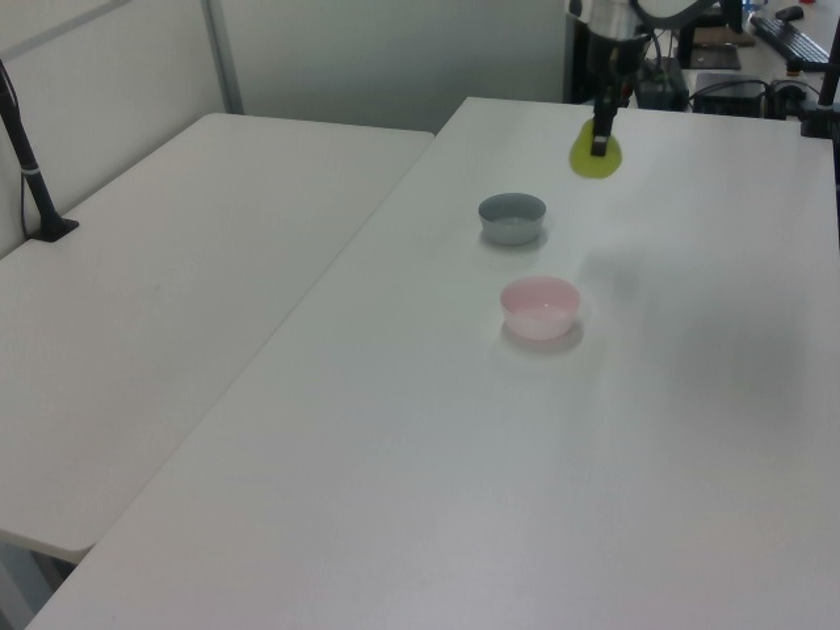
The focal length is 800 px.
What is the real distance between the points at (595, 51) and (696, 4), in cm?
20.5
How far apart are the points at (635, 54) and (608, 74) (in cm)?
4.4
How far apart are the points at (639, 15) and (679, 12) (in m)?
0.05
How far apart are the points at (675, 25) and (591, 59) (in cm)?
18.3
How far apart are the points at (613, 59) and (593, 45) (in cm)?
3.5
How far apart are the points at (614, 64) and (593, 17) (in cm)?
7.0
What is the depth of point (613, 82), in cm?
111.7
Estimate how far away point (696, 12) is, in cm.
92.7
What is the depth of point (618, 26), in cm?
106.2
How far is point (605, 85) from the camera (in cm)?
112.2
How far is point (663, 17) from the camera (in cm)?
93.9
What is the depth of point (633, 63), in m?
1.11
